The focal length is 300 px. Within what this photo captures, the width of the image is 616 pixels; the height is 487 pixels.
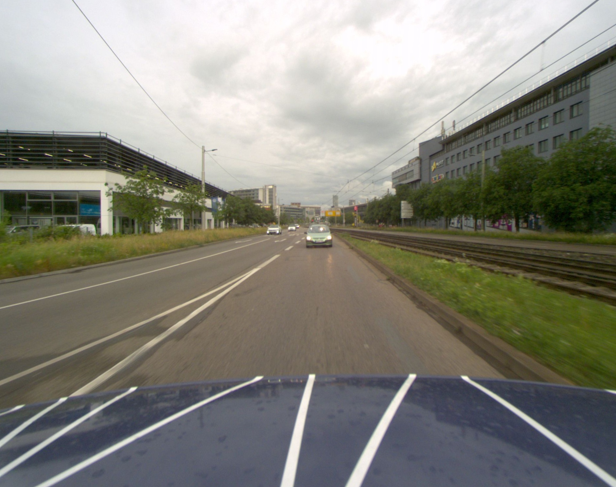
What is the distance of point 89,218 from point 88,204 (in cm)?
556

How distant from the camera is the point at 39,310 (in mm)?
6764

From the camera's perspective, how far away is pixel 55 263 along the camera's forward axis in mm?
11945

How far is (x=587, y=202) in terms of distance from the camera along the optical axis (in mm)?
24057

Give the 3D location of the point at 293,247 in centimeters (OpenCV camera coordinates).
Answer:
(-99, 25, 2048)

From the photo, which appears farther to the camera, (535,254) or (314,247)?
(314,247)

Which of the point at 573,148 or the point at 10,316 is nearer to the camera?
the point at 10,316

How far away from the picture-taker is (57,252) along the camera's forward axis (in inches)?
514

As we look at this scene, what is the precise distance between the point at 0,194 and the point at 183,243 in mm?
31325

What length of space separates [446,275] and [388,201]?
237 ft

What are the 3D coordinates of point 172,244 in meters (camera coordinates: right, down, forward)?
(-9.71, -0.01, 21.55)

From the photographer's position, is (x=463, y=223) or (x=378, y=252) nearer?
(x=378, y=252)

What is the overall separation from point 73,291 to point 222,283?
4.18m

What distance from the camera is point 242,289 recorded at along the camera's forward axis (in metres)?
7.99

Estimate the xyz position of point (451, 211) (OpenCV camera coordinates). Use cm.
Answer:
(2166, -489, 4430)

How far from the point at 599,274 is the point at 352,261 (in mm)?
7719

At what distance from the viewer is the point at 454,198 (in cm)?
4564

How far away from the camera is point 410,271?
7.48m

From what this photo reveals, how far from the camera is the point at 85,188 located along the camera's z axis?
35261 millimetres

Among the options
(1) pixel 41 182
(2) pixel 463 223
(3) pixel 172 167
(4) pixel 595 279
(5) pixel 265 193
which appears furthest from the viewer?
(5) pixel 265 193

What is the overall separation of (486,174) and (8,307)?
49.4 meters

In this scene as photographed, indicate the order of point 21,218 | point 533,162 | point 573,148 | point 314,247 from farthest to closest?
point 21,218 → point 533,162 → point 573,148 → point 314,247

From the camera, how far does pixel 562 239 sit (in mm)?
24231
